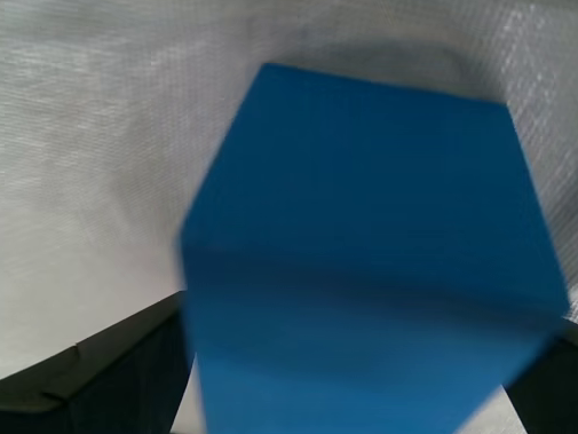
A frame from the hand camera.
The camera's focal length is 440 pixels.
1. What's the distance to the surface at (149, 181) from the camera position (millimetres)?
~97 mm
2. What is the distance between the camera and the surface at (359, 308) (millimetres)?
~51 mm
3. Estimate the extra distance from the camera to the surface at (25, 261) compared with the surface at (515, 395). (Unit: millimetres)
~35 mm
4. Give the depth of the surface at (354, 276) relative to the camera. (Unit: millimetres)
~47 mm
5. In terms of distance to the camera, which is greater: the surface at (231, 293) or the surface at (9, 136)?
the surface at (9, 136)
